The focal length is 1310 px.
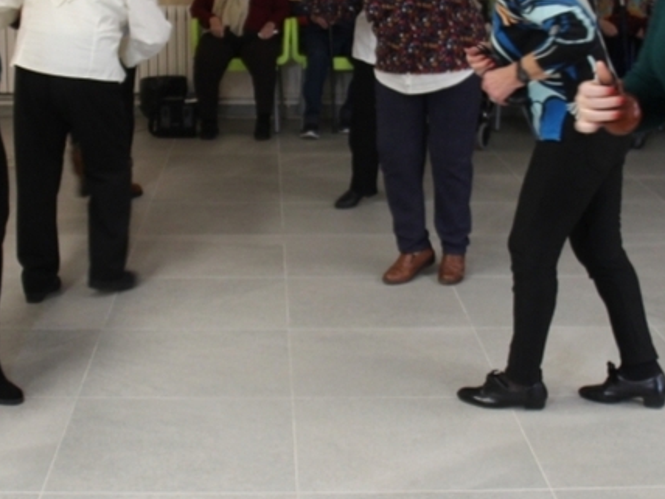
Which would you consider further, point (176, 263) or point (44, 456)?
point (176, 263)

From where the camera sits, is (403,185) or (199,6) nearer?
(403,185)

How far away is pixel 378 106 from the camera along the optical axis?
14.6ft

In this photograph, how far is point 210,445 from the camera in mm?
3218

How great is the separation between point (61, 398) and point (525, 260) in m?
1.27

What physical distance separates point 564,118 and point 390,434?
0.89m

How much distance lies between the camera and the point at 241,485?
9.86 feet

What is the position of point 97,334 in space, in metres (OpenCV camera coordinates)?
(-0.72, 0.26, 4.00)

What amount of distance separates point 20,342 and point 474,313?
1.44 meters

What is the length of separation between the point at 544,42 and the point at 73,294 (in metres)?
2.05

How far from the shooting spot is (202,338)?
3.99 m

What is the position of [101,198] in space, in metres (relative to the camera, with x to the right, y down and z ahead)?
(-0.76, -0.17, 4.29)

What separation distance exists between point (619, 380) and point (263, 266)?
1.65 meters

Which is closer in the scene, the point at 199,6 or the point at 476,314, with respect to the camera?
the point at 476,314

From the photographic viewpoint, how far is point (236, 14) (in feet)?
25.1

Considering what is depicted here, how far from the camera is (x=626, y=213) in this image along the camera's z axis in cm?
577

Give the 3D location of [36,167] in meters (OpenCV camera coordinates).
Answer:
(-0.93, -0.26, 4.10)

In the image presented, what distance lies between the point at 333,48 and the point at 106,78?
3.90 m

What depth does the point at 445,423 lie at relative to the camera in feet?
11.1

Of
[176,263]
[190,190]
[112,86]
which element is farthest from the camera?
[190,190]

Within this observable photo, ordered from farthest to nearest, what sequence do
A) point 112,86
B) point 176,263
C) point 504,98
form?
point 176,263 > point 112,86 > point 504,98

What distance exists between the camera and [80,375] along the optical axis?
3662mm

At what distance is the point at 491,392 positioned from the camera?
3.48 m
